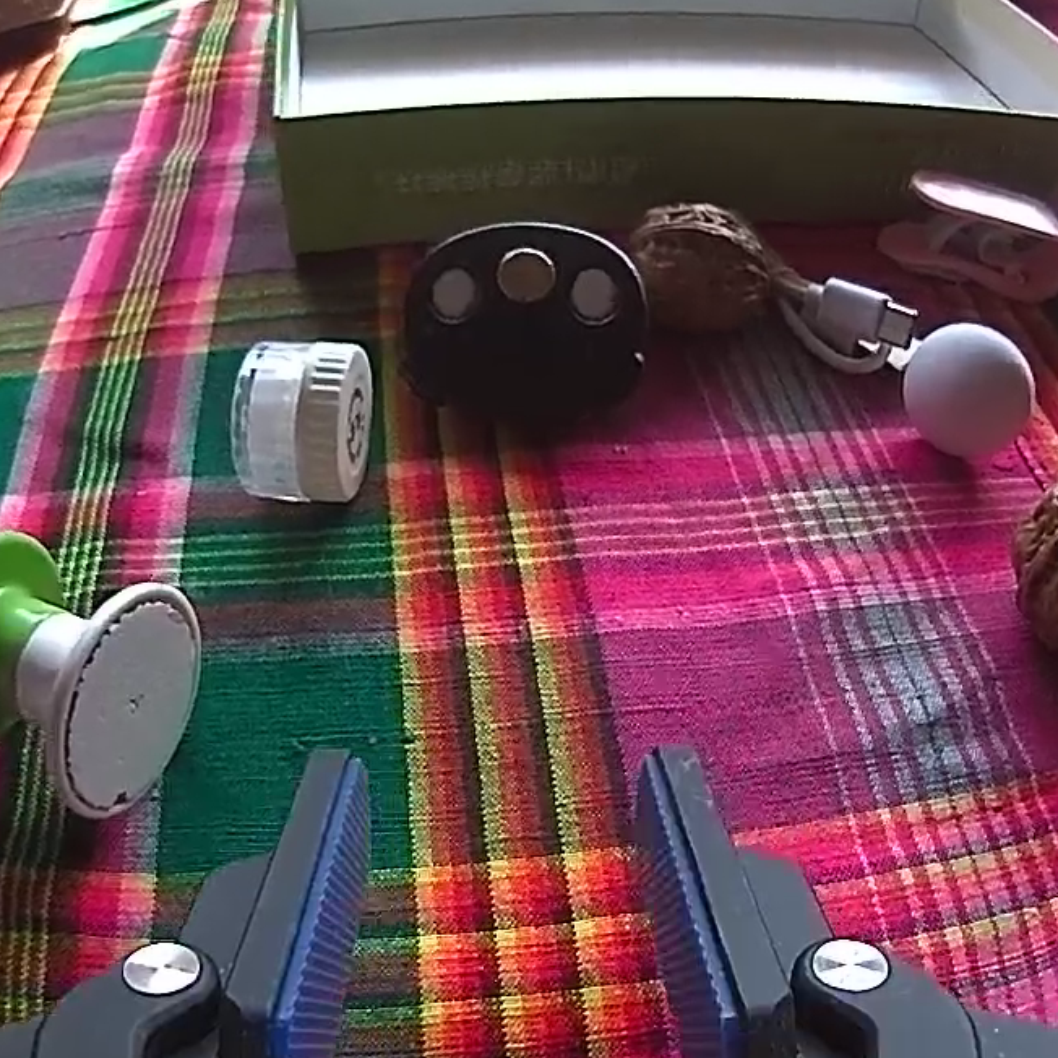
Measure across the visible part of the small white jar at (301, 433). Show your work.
True size ~ 2.7 cm
Endpoints: (297, 501), (307, 341)
Apparent size = sqrt((307 - 297)**2 + (501 - 341)**2) = 160 px
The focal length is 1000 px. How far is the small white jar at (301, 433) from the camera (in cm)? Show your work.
Depth = focal length * true size / apparent size = 1000 * 2.7 / 160 = 16.9 cm
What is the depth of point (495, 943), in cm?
12.5
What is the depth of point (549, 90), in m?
0.283
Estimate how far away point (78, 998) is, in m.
0.070
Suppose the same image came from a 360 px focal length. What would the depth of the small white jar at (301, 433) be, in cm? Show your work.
Depth = focal length * true size / apparent size = 360 * 2.7 / 160 = 6.1 cm
